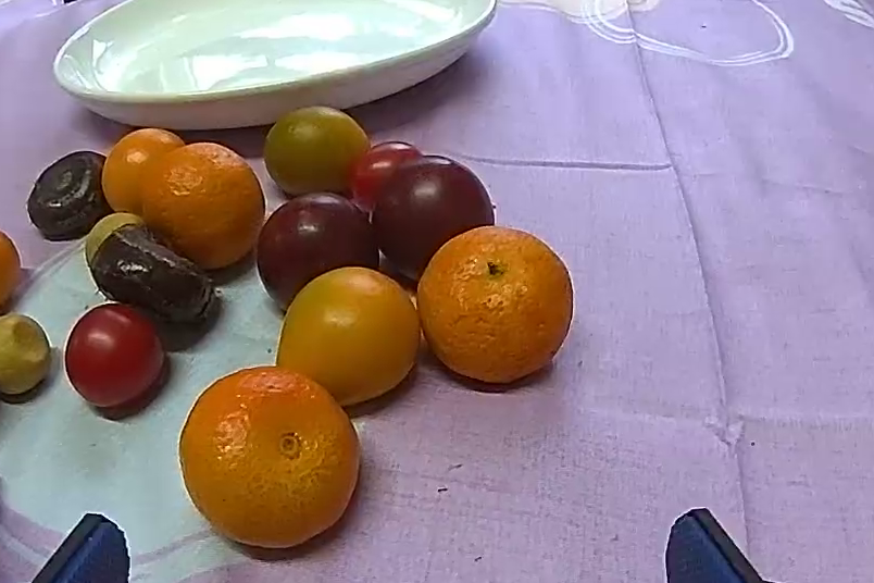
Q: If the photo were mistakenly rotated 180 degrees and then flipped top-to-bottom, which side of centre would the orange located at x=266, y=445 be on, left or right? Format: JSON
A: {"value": "right"}
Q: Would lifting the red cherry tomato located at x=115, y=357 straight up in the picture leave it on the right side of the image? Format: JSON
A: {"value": "no"}
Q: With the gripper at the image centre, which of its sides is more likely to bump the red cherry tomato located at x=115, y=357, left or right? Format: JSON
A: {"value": "left"}
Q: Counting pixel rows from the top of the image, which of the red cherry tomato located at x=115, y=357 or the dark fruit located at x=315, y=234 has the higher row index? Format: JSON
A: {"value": "the red cherry tomato"}
